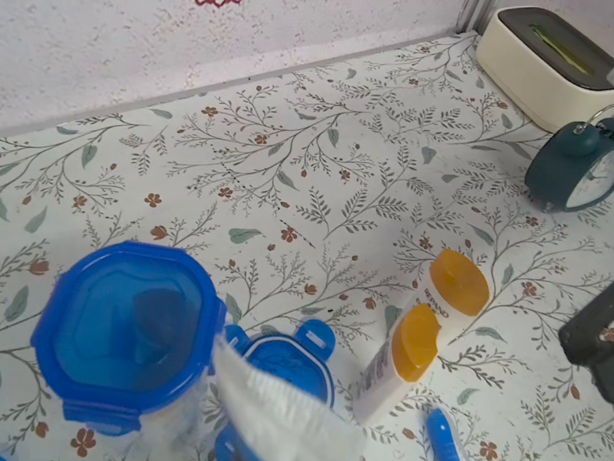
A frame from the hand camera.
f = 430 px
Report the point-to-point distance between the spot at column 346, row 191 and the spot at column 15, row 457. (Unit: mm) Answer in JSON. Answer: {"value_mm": 354}
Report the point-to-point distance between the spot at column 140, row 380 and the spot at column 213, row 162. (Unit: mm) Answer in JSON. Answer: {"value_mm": 308}
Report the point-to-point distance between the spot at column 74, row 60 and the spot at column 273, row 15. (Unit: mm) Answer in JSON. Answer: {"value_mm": 250}
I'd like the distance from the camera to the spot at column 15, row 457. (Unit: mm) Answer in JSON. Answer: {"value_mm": 293}
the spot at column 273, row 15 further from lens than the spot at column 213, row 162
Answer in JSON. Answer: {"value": true}
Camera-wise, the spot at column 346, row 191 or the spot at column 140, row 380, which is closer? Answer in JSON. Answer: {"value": "spot at column 140, row 380"}
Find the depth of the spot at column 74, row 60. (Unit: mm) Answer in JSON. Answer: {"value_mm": 460}
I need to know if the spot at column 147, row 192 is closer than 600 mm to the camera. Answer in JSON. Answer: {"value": true}
